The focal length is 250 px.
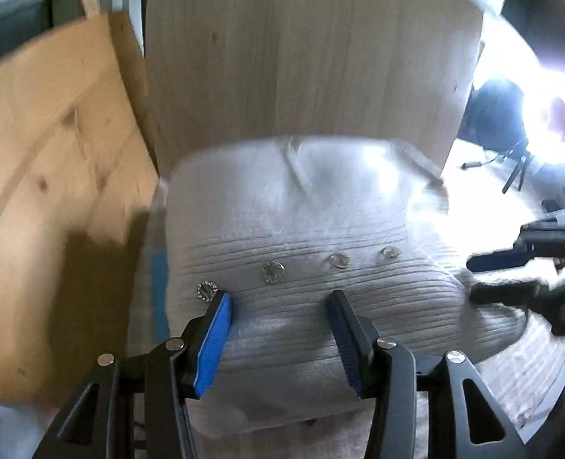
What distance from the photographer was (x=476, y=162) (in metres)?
0.613

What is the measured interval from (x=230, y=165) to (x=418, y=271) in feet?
0.440

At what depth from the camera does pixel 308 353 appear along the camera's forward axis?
0.108m

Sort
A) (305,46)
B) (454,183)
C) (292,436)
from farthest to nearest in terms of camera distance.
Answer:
(454,183) > (305,46) > (292,436)

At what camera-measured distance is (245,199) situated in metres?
0.140

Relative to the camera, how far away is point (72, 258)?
0.504 ft

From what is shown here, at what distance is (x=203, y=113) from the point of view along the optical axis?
284mm

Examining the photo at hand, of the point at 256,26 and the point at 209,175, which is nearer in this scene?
the point at 209,175

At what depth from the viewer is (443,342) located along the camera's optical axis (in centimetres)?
11.1

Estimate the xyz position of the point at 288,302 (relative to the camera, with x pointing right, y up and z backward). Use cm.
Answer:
(0.3, -3.6, -11.8)

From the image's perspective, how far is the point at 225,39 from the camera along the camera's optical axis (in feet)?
0.721

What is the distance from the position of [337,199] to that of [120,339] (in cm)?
25.1

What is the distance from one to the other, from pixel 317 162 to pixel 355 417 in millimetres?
246

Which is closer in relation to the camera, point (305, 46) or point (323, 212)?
point (323, 212)

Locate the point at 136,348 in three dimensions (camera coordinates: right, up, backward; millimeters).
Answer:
(-157, -128, -207)

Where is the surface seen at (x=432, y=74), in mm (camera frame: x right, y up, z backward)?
(239, 248, -278)

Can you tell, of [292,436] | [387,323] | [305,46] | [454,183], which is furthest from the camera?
[454,183]

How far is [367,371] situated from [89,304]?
0.231 meters

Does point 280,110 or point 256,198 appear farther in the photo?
point 280,110

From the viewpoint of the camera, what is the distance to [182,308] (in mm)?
113

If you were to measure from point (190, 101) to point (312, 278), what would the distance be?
0.272 meters

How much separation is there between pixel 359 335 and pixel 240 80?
301 mm

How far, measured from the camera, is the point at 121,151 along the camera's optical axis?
23.7 centimetres
